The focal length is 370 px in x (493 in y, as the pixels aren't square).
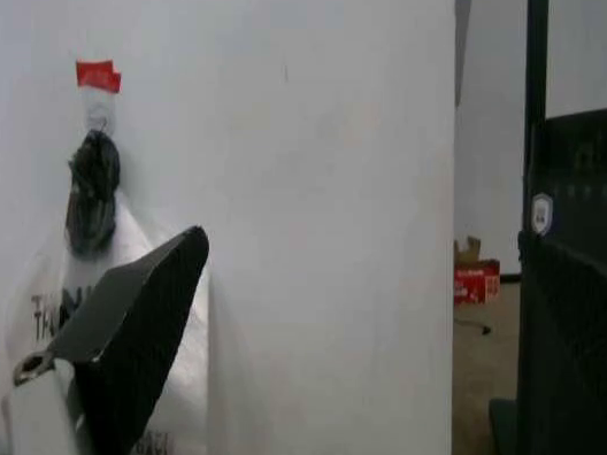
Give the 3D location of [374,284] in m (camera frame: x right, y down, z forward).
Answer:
(0.108, 0.065, 0.562)

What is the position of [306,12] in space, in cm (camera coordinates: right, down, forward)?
(0.5, -23.2, 54.0)

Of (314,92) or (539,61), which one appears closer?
(314,92)

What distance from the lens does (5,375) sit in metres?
0.554

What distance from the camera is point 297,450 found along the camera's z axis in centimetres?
56.7

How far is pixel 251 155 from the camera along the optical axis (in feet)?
1.797

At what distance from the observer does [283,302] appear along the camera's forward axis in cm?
55.8

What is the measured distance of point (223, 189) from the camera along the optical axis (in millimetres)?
549

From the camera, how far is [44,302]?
518 millimetres

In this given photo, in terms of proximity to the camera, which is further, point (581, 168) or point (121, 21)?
point (121, 21)

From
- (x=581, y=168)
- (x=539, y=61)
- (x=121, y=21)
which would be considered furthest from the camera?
(x=539, y=61)

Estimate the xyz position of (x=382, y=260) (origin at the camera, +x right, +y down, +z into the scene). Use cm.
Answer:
(12.1, 3.8, 56.1)

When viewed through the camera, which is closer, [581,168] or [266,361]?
[581,168]

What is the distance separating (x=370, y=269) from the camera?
56.1 cm

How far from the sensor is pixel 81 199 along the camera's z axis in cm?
50.8

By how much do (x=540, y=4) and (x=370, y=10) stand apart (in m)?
0.595

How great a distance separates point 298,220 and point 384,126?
0.165 m

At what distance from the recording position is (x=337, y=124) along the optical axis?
0.550m

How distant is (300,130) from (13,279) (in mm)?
441

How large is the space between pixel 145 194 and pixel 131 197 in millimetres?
20

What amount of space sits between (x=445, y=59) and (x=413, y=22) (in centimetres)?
6.4

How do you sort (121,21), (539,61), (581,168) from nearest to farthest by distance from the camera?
1. (581,168)
2. (121,21)
3. (539,61)

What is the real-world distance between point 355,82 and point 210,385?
398 mm
